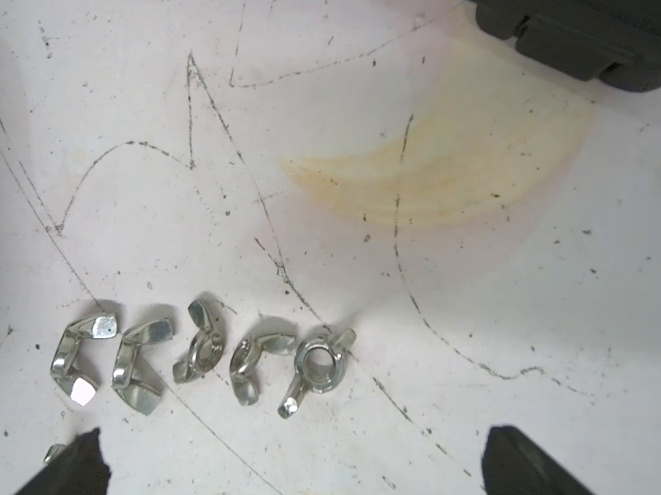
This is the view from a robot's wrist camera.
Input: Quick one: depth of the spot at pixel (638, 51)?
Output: In camera coordinates, the spot at pixel (638, 51) has a depth of 0.130 m.
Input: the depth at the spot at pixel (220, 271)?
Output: In this image, the depth of the spot at pixel (220, 271) is roughly 0.176 m.
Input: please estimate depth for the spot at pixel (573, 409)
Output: The distance between the lens and the spot at pixel (573, 409) is 0.165 m.
